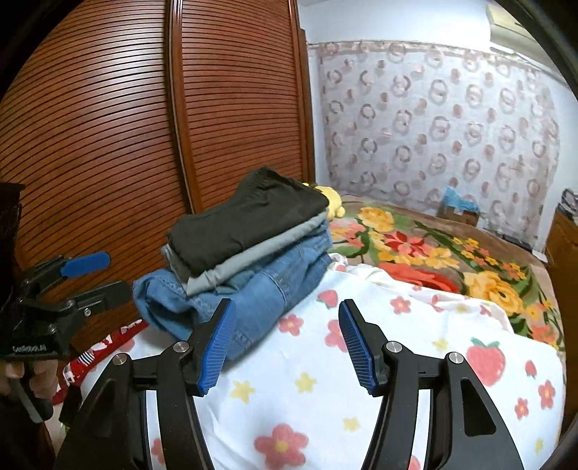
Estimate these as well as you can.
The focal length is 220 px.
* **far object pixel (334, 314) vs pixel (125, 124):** pixel (125, 124)
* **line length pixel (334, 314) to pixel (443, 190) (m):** 1.687
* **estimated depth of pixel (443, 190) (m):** 1.431
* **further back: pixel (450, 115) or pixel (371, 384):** pixel (450, 115)
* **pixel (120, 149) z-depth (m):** 0.527
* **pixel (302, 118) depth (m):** 1.109
